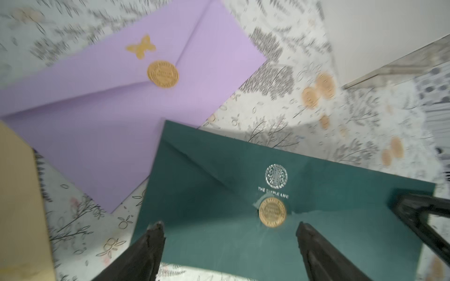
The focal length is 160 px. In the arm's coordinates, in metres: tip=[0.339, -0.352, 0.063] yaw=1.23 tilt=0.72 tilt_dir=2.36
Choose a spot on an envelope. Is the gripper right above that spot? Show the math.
Envelope: at (219, 194)
Spot straight below the gripper: (209, 211)
Offset right in the image ≈ 0.009 m
Offset up in the image ≈ 0.013 m
Image right, in the arm's axes = (cos(yaw), sin(yaw)) = (cos(1.23), sin(1.23)) = (0.334, 0.942)
Image up, in the arm's axes = (-sin(yaw), cos(yaw)) = (-0.942, 0.334)
Move = offset right × image right + offset up × image up = 0.009 × (0.334, 0.942) + 0.013 × (-0.942, 0.334) = (-0.009, 0.013) m
Goal = tip + move = (0.339, -0.352) + (-0.009, 0.013) = (0.330, -0.339) m
Distance to move = √((-0.009)² + 0.013²) = 0.016 m
Lined up (within 0.02 m)? 0.016 < 0.02, so yes
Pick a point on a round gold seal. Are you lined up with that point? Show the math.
Round gold seal: at (272, 212)
Spot straight below the gripper: (209, 211)
Offset right in the image ≈ 0.055 m
Offset up in the image ≈ -0.002 m
Image right, in the arm's axes = (cos(yaw), sin(yaw)) = (cos(1.23), sin(1.23)) = (0.334, 0.942)
Image up, in the arm's axes = (-sin(yaw), cos(yaw)) = (-0.942, 0.334)
Move = offset right × image right + offset up × image up = 0.055 × (0.334, 0.942) + (-0.002) × (-0.942, 0.334) = (0.020, 0.051) m
Goal = tip + move = (0.339, -0.352) + (0.020, 0.051) = (0.359, -0.301) m
Distance to move = √(0.020² + 0.051²) = 0.055 m
Lined up (within 0.02 m)? 0.055 ≥ 0.02, so no
